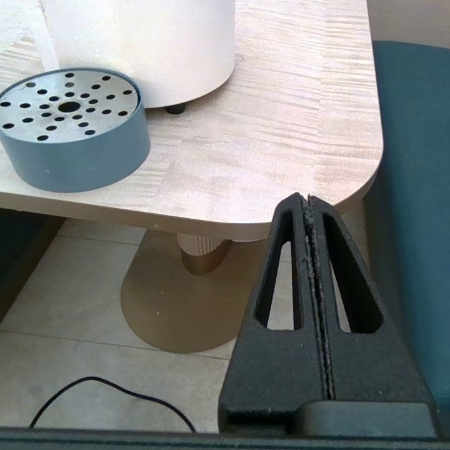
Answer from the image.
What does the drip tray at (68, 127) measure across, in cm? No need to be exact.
Around 11 cm
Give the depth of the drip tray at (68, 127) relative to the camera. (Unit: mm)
Around 319 mm
